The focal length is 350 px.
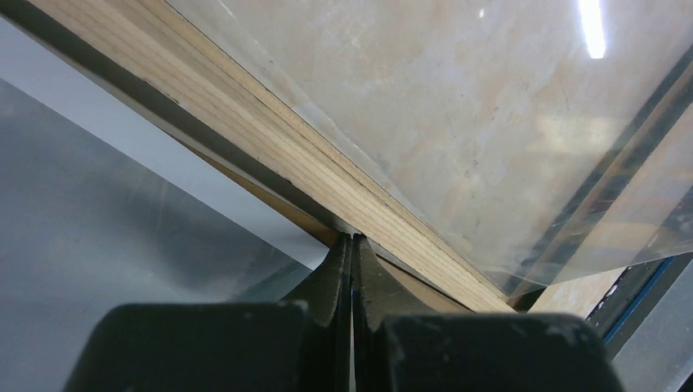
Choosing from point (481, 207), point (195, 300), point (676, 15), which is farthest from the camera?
point (676, 15)

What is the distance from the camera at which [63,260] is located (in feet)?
0.353

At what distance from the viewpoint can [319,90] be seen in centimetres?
13.0

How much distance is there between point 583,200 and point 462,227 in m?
0.116

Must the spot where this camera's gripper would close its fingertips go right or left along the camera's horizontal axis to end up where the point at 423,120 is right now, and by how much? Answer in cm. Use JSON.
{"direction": "right", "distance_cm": 3.2}

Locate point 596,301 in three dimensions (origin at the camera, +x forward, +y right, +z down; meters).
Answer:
(0.335, 0.234, 0.101)

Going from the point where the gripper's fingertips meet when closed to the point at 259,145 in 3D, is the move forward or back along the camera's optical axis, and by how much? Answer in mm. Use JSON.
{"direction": "back", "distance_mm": 28}

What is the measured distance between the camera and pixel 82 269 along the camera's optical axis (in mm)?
111

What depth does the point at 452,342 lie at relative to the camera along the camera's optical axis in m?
0.032

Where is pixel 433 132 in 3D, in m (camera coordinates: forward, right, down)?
(0.163, 0.037, -0.029)

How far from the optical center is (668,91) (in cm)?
25.0

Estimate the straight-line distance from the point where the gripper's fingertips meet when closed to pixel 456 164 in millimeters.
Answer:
69

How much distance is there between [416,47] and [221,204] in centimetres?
9.7

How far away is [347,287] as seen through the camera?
0.090 metres

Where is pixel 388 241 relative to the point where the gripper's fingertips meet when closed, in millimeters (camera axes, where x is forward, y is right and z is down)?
(14, 17, 2)

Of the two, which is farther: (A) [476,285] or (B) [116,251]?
(A) [476,285]

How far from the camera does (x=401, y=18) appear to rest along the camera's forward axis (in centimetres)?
13.4

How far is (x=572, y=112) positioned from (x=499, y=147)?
60mm

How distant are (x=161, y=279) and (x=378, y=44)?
118 mm

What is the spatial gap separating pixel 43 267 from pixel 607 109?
0.293 m

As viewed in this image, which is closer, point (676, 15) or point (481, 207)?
point (481, 207)

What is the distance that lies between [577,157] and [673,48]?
0.101m

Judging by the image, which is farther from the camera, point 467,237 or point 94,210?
point 467,237

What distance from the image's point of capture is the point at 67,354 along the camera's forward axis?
0.119 metres

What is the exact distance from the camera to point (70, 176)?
0.100 meters

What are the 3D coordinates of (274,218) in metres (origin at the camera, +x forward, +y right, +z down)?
(0.134, -0.030, 0.009)

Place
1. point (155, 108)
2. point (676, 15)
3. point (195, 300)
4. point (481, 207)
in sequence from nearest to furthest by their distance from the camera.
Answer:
1. point (155, 108)
2. point (195, 300)
3. point (481, 207)
4. point (676, 15)
